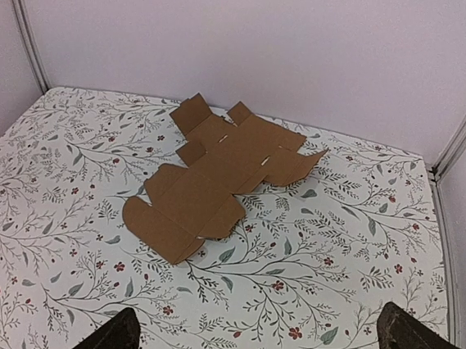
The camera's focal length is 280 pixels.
The left/right gap between the gripper fingers and the floral cloth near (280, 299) measures 4 cm to the right.
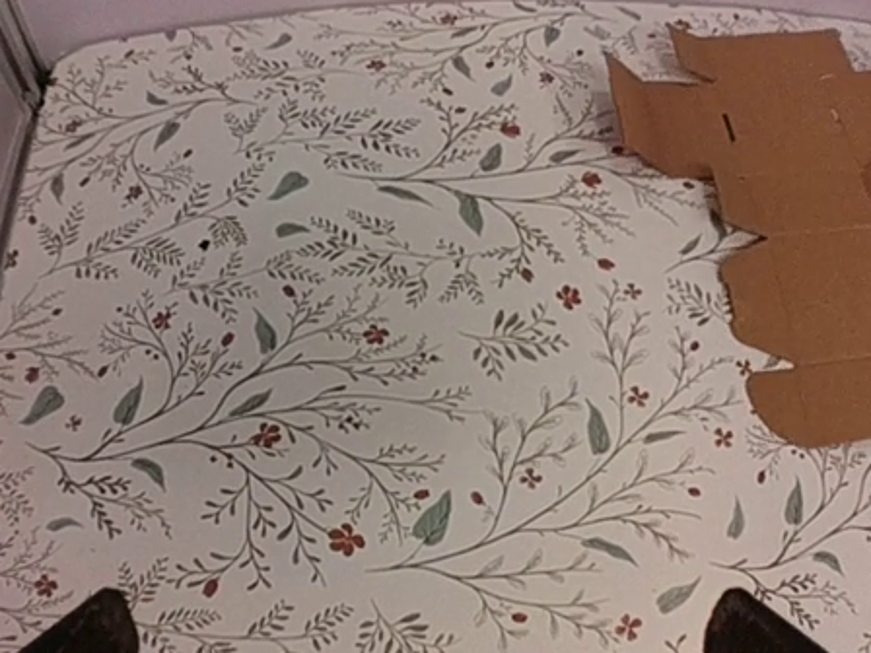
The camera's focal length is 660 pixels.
The left/right gap between the gripper fingers and the floral cloth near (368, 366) measures 3 cm to the left.
